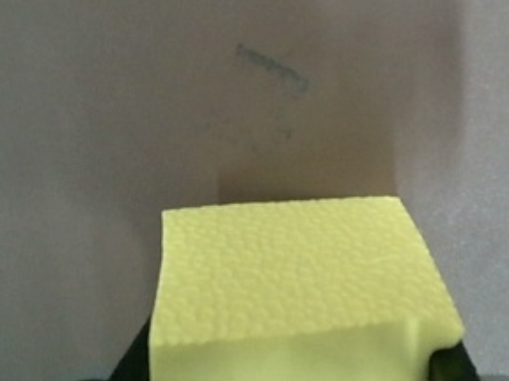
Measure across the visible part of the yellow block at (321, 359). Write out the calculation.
Physical size ≈ 4.9 cm
Opposite edges: (151, 359), (426, 359)
Size in the image = 426 − 151 = 275 px
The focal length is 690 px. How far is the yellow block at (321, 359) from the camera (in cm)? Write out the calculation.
Distance = focal length × physical size ÷ size in the image = 690 × 4.9 ÷ 275 = 12.3 cm
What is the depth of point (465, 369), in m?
0.12
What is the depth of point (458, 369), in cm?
12.1
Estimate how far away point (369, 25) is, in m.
0.17
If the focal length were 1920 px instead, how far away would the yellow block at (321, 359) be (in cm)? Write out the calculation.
Distance = focal length × physical size ÷ size in the image = 1920 × 4.9 ÷ 275 = 34.2 cm
